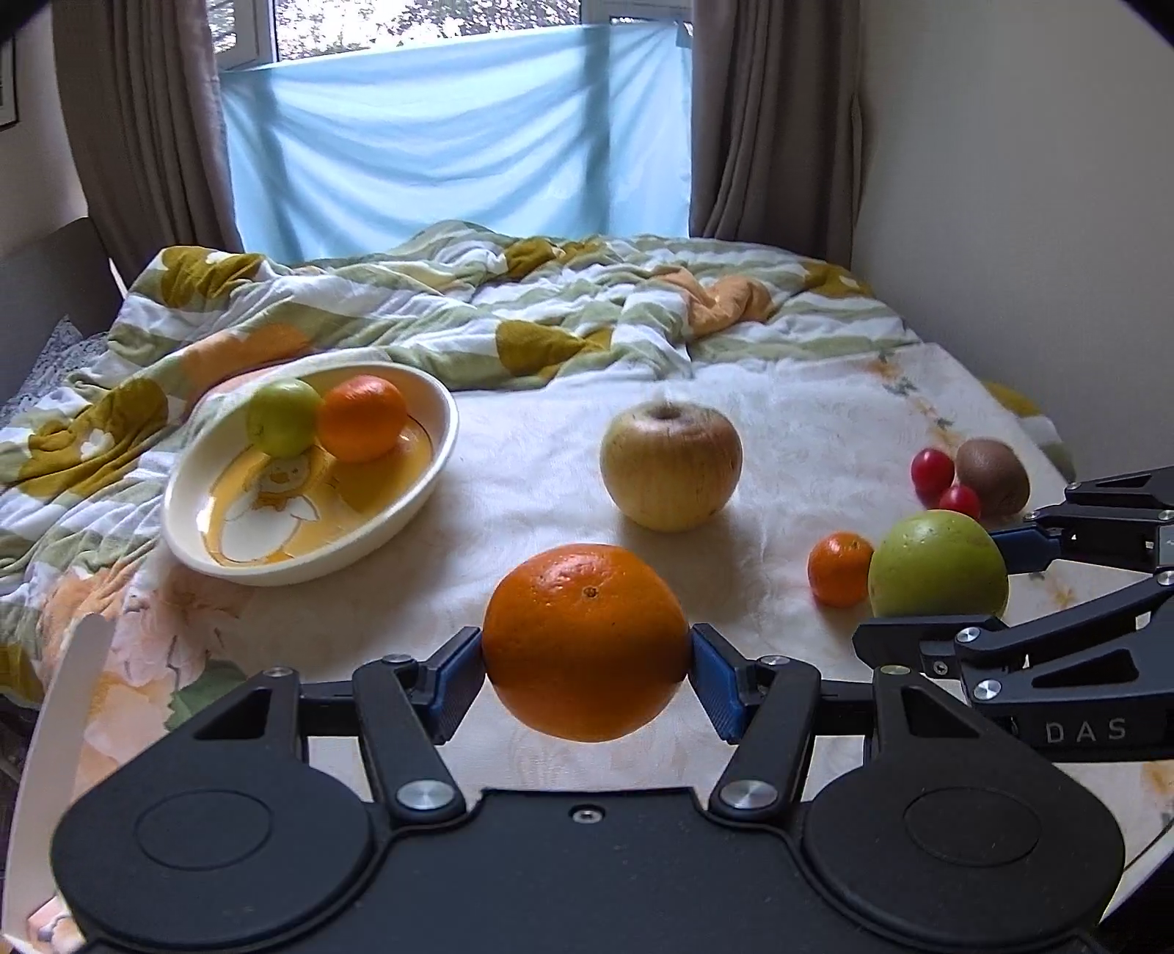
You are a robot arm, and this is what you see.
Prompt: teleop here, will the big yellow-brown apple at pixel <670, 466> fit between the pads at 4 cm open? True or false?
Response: False

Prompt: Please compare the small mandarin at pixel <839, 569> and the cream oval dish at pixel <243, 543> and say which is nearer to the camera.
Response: small mandarin

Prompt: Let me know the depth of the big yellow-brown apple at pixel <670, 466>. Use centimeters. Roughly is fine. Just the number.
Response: 24

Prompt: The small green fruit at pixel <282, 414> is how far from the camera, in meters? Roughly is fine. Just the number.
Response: 0.29

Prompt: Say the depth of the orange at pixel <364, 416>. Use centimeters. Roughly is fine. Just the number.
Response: 29

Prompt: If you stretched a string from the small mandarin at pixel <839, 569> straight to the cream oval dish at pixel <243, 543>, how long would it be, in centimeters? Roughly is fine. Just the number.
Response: 31

